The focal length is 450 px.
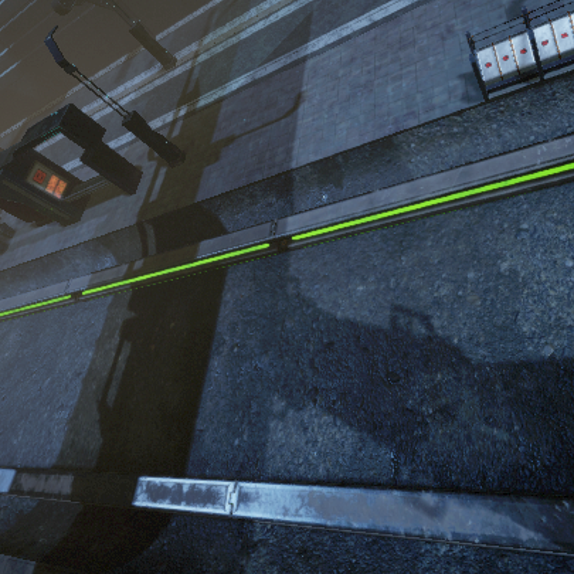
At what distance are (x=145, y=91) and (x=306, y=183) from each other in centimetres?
1400

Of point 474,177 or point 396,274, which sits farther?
point 396,274

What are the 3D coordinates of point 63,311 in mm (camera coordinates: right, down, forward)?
(-9057, 812, 19337)

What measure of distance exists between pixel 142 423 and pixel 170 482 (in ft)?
9.68

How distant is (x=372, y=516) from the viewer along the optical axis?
8336mm

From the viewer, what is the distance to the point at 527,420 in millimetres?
8089

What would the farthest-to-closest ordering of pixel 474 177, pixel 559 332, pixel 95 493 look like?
pixel 95 493 > pixel 474 177 > pixel 559 332

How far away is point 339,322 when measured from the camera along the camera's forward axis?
11215mm

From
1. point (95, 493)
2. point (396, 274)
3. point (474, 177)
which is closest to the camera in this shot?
point (474, 177)

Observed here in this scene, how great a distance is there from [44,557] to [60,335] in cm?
830

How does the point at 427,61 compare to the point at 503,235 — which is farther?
the point at 427,61

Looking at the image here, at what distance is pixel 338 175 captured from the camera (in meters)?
12.5

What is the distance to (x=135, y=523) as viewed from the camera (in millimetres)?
12197

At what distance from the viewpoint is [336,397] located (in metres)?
10.5

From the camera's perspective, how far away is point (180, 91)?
65.5ft

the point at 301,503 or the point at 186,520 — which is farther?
the point at 186,520

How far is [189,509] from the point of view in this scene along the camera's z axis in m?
10.7

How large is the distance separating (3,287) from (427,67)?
2154 centimetres

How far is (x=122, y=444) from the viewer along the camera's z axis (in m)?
13.9

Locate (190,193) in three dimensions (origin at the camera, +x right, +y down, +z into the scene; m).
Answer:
(-3.30, -3.33, 15.62)

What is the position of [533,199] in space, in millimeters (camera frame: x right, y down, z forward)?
(5444, -1964, 9510)

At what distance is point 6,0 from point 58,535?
27219 mm

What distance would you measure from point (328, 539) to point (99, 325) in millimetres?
11538
